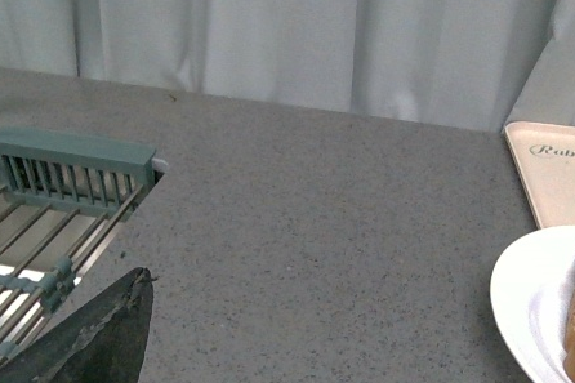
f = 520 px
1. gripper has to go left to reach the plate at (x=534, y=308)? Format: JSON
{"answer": false}
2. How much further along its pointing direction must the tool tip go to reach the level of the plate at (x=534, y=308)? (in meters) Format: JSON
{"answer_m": 0.218}
